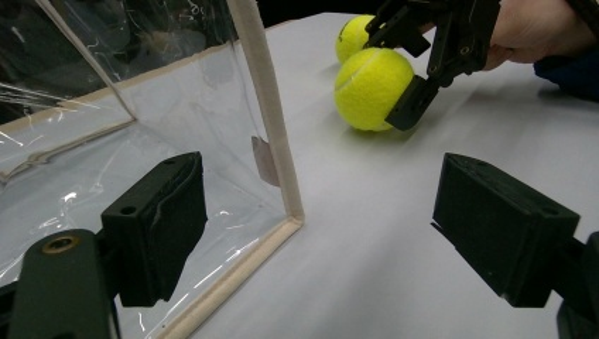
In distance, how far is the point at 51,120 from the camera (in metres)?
0.349

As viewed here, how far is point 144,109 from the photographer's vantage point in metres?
0.308

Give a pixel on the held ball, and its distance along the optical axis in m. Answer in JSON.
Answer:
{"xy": [370, 88], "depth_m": 0.234}

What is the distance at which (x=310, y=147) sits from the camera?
0.882 ft

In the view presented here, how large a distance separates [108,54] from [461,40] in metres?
0.269

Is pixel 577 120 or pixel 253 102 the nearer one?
pixel 253 102

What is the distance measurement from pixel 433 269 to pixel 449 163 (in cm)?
10.1

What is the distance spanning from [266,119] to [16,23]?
0.237m

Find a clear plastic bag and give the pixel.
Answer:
[264, 112]

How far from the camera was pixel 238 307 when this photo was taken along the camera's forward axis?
15.9 cm

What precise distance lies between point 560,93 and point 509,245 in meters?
0.343

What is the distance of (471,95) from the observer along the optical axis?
1.064 ft

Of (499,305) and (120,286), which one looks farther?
(499,305)

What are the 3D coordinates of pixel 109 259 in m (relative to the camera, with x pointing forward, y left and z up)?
(0.067, 0.042, -0.020)

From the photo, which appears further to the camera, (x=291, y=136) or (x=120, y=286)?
(x=291, y=136)

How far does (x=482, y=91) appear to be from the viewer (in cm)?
33.0

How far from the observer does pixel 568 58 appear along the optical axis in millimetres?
273

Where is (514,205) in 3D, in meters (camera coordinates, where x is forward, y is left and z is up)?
(0.069, -0.049, -0.008)

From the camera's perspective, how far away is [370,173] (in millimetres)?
236
